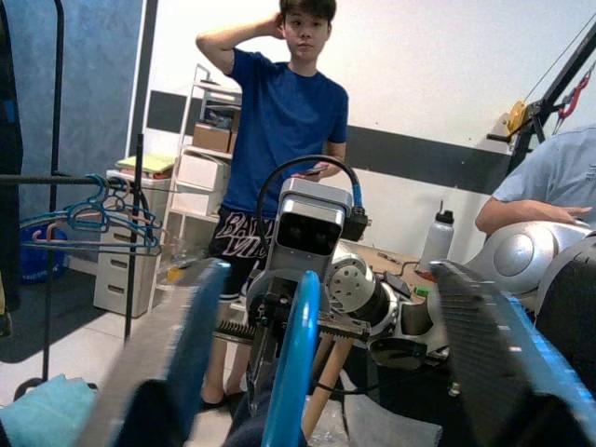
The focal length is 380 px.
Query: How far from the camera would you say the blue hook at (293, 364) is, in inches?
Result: 3.9in
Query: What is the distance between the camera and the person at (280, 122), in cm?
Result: 117.6cm
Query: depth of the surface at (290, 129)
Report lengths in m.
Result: 1.181m
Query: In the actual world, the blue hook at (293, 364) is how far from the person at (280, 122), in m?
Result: 1.133m
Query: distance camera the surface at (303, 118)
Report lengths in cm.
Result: 117.4cm
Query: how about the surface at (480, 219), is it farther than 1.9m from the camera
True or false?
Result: false
